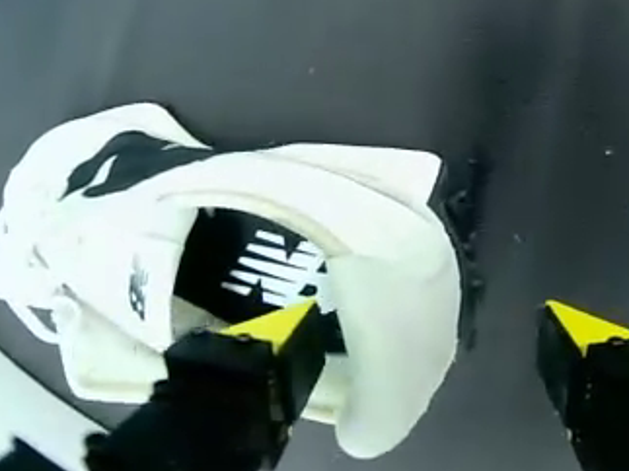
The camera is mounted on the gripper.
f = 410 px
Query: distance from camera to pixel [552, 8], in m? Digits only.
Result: 0.138
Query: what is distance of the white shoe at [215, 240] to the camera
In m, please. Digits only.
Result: 0.174
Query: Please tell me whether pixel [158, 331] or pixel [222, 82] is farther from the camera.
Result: pixel [222, 82]
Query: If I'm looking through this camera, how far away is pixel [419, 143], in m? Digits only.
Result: 0.174
